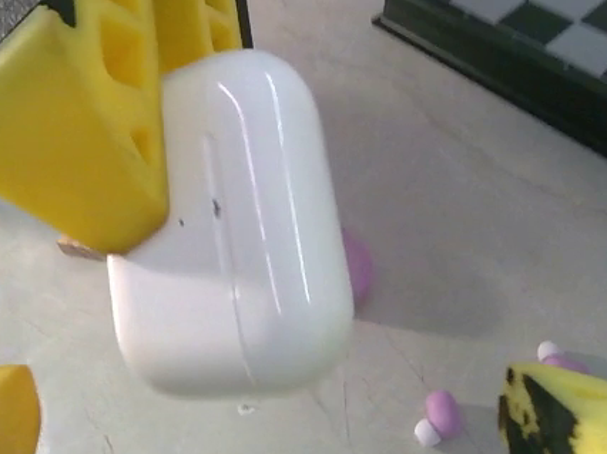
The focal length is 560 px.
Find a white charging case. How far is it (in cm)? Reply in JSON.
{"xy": [232, 299], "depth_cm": 8.7}
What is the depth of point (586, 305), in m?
0.305
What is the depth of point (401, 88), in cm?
42.1
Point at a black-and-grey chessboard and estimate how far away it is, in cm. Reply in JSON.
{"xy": [594, 29], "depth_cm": 38.3}
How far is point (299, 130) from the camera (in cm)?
9.2
